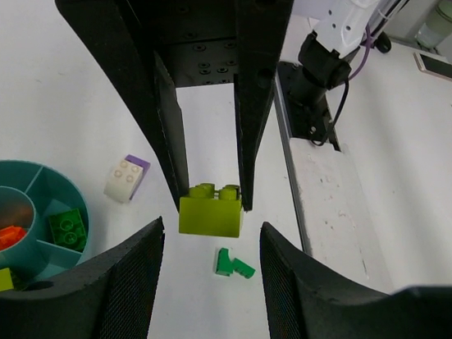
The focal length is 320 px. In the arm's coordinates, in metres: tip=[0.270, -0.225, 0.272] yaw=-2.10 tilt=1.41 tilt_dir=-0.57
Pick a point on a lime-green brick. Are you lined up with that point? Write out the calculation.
Lime-green brick: pixel (210, 212)
Going straight down, the gripper lands at: (203, 237)
Offset right in the image ≈ 0.002 m
Offset up in the image ≈ 0.013 m
Image right, in the arm's axes = (cos(yaw), sin(yaw)) = (cos(-2.10), sin(-2.10)) = (-0.505, -0.863)
Image up, in the arm's axes = (-sin(yaw), cos(yaw)) = (0.863, -0.505)
Move = offset right × image right + offset up × image up = 0.002 × (-0.505, -0.863) + 0.013 × (0.863, -0.505) = (0.010, -0.008) m
Target = tip + move = (0.270, -0.225) + (0.010, -0.008) = (0.280, -0.233) m
Distance to move = √(0.010² + (-0.008)²) = 0.013 m
Lined up (within 0.02 m)? 0.013 < 0.02, so yes
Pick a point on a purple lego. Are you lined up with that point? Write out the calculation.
Purple lego: pixel (131, 158)
Going straight down, the gripper lands at: (203, 237)
Offset right in the image ≈ -0.059 m
Offset up in the image ≈ 0.198 m
Image right, in the arm's axes = (cos(yaw), sin(yaw)) = (cos(-2.10), sin(-2.10)) = (-0.505, -0.863)
Image up, in the arm's axes = (-sin(yaw), cos(yaw)) = (0.863, -0.505)
Move = offset right × image right + offset up × image up = -0.059 × (-0.505, -0.863) + 0.198 × (0.863, -0.505) = (0.201, -0.049) m
Target = tip + move = (0.270, -0.225) + (0.201, -0.049) = (0.471, -0.274) m
Distance to move = √(0.201² + (-0.049)²) = 0.207 m
Lined up (within 0.02 m)? 0.207 ≥ 0.02, so no
